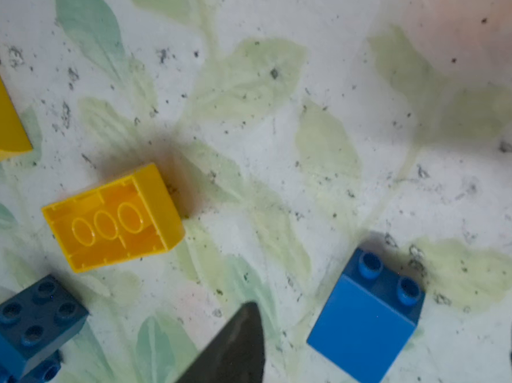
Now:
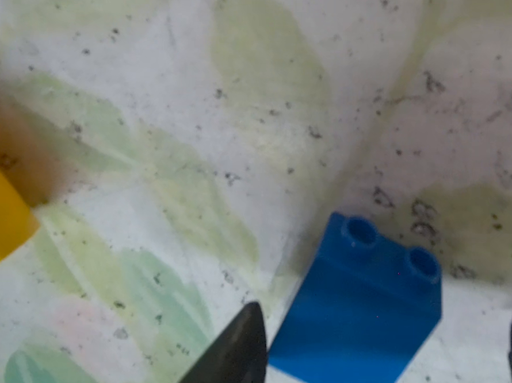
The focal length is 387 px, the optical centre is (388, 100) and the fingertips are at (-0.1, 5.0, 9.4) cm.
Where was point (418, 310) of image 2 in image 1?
[403, 322]
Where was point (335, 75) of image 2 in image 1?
[364, 161]
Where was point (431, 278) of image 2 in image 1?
[413, 301]
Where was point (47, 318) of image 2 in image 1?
[173, 295]
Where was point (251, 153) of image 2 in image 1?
[312, 201]
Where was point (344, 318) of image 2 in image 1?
[359, 315]
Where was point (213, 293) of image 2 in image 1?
[279, 292]
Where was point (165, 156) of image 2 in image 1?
[262, 197]
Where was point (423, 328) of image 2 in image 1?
[406, 335]
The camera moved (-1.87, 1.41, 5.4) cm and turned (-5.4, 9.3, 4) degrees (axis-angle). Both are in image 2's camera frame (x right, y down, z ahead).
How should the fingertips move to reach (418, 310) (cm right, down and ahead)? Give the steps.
Match in image 1: (403, 322)
Lens distortion: small
Corrected for the turn = (403, 322) rotated by (5.4, -9.3, -4) degrees = (354, 277)
Parallax in x = 354 - 418 = -64 px
Pixels from centre = 354 - 388 = -34 px
Depth = (focal length · move right - pixels from centre · move ahead) / parallax = (387 · (-1.87) - (-34) · 5.4) / (-64) = (-723.69 - (-183.6)) / (-64) = -540.09 / (-64) = 8.4 cm
Right of the camera ≈ 0.7 cm
Down from the camera ≈ 4.3 cm
From the fingertips = (right, down, depth) - fingertips = (0.7, 4.3, 8.4) - (-0.1, 5.0, 9.4) = (0.8, -0.7, -1.0) cm
Between the fingers? maybe
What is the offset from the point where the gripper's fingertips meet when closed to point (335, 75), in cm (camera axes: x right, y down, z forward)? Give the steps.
Match in image 1: (364, 161)
Lens distortion: small, but non-square pixels can throw off triangulation
Depth ≈ 8.5 cm
Right of the camera = (x - centre x) · depth / focal length = (335 - 388) · 8.5 / 387 = -1.2 cm
Down from the camera = (y - centre y) · depth / focal length = (75 - 100) · 8.5 / 387 = -0.5 cm
From the fingertips = (right, down, depth) - fingertips = (-1.2, -0.5, 8.5) - (-0.1, 5.0, 9.4) = (-1.1, -5.5, -0.9) cm
Between the fingers? no
